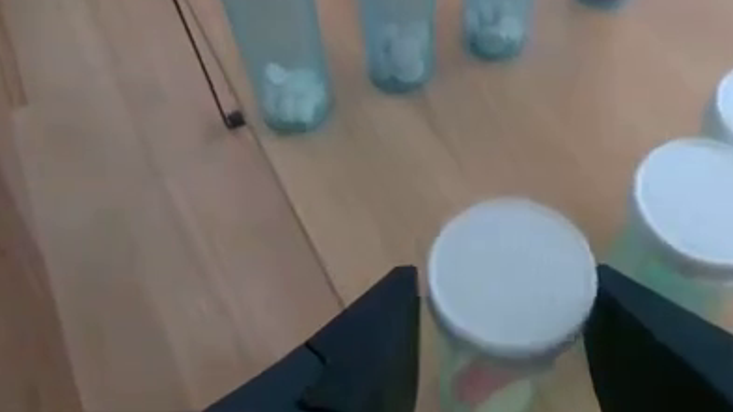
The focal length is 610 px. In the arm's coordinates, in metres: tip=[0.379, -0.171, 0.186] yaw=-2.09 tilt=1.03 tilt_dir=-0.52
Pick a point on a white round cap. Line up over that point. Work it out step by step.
White round cap: pixel (511, 315)
Where the gripper would land: (511, 287)
Offset right in the picture ≈ -0.001 m
Offset up in the picture ≈ -0.014 m
Picture right, in the arm's axes = (cos(yaw), sin(yaw)) = (cos(-2.09), sin(-2.09)) = (-0.496, -0.868)
Picture up, in the arm's axes = (-sin(yaw), cos(yaw)) = (0.868, -0.496)
Move = offset right × picture right + offset up × picture up = -0.001 × (-0.496, -0.868) + (-0.014) × (0.868, -0.496) = (-0.012, 0.008) m
New position = tip + move = (0.379, -0.171) + (-0.012, 0.008) = (0.367, -0.163) m
Distance to move = √((-0.012)² + 0.008²) = 0.014 m
Lined up before the move (within 0.02 m)? 0.014 < 0.02, so yes
